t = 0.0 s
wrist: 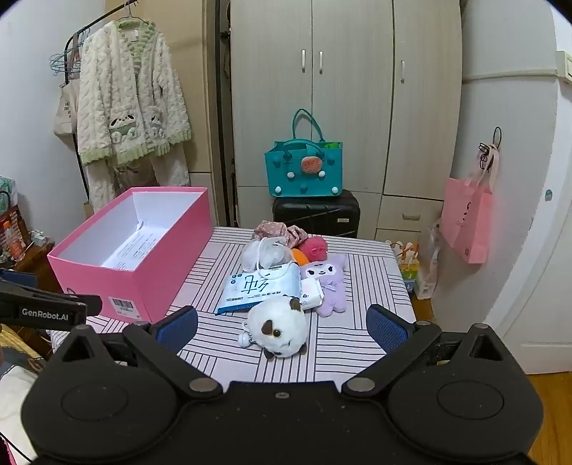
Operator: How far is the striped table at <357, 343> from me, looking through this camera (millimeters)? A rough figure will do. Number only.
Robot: 333
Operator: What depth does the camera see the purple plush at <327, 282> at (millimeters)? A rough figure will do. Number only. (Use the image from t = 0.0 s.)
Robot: 394
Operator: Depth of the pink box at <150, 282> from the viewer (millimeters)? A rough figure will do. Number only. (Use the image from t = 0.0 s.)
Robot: 326
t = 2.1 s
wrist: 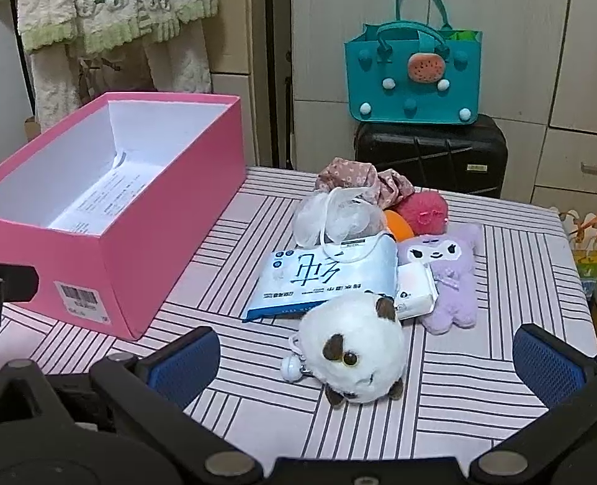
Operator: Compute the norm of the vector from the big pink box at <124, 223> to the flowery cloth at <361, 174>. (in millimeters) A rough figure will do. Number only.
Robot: 232
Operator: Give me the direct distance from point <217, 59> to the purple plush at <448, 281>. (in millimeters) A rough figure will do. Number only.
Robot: 1185
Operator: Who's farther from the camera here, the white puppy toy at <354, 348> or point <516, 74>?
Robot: point <516, 74>
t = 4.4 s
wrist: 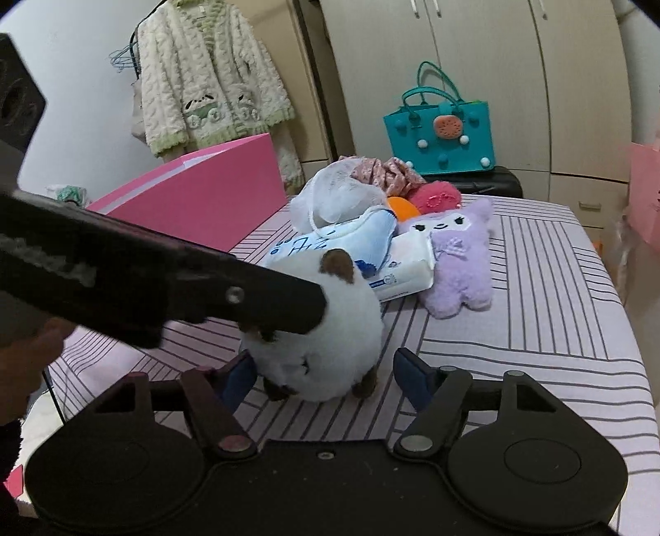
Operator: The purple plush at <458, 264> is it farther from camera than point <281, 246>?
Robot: No
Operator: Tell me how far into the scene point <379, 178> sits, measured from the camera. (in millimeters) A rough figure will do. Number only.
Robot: 275
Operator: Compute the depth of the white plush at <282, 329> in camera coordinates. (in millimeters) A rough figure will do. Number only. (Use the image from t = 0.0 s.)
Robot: 281
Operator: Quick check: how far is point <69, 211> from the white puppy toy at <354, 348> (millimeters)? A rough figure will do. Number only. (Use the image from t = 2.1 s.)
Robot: 408
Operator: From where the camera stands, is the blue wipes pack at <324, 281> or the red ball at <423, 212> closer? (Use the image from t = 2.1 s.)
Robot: blue wipes pack
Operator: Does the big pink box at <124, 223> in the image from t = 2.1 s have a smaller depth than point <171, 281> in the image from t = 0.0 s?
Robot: Yes
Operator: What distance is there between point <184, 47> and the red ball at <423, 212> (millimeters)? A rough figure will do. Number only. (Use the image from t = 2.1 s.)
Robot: 1054
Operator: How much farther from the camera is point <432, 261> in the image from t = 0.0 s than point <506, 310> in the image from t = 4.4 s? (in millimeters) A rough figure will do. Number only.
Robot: 957
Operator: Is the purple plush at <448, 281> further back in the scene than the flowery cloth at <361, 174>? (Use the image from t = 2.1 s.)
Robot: No
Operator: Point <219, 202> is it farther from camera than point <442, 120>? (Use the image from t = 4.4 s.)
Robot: No
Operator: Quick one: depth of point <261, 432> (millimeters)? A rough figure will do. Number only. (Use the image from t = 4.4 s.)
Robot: 142
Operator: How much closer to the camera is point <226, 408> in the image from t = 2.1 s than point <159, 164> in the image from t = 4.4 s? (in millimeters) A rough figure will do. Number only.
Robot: 1010
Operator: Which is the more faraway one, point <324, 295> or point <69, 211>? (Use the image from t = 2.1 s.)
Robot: point <69, 211>
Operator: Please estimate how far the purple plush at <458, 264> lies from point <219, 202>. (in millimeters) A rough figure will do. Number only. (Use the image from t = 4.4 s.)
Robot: 252
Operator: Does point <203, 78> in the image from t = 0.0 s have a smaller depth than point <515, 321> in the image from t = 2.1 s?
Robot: No
